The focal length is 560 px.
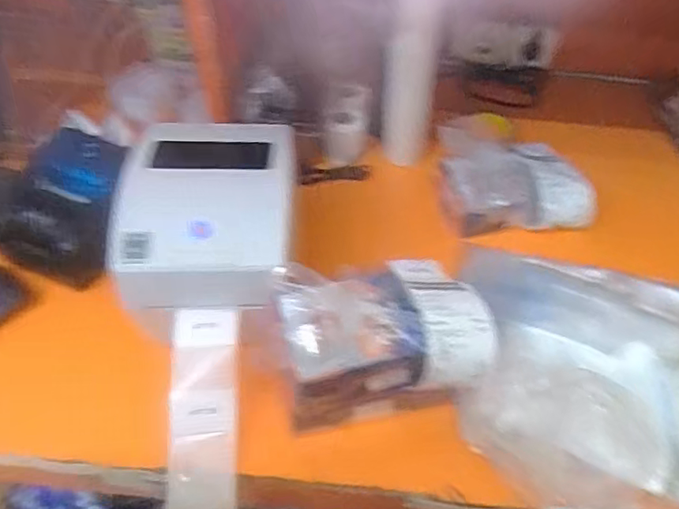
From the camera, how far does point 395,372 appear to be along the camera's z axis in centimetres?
53.8

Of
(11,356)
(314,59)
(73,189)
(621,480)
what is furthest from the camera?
(314,59)

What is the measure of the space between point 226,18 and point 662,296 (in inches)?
28.05

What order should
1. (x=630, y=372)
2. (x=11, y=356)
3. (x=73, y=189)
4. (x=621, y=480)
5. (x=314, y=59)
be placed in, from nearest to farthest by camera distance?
(x=621, y=480)
(x=630, y=372)
(x=11, y=356)
(x=73, y=189)
(x=314, y=59)

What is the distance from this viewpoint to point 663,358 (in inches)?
23.44

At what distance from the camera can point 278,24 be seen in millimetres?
821

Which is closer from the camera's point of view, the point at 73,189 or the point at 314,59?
the point at 73,189

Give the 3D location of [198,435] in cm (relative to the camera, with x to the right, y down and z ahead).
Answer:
(-13.9, 18.2, 57.9)

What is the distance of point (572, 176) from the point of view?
743 millimetres

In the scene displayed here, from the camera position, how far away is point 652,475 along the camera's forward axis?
20.51 inches

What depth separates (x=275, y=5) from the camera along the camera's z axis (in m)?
0.79

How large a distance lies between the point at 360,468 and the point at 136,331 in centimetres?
33.6

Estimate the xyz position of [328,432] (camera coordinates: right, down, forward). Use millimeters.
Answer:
(-9, 188, 595)

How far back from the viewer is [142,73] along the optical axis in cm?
102.1

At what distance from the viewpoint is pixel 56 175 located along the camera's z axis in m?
0.79

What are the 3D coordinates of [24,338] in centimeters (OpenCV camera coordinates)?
(-36.8, 10.1, 71.0)

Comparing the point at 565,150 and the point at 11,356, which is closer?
the point at 11,356

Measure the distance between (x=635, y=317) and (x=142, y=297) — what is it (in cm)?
55.9

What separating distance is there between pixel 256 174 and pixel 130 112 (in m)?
0.51

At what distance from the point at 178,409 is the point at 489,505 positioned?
327 millimetres

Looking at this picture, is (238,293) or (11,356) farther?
(11,356)

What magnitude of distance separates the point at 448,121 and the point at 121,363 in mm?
632

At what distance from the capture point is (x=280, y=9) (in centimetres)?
78.9
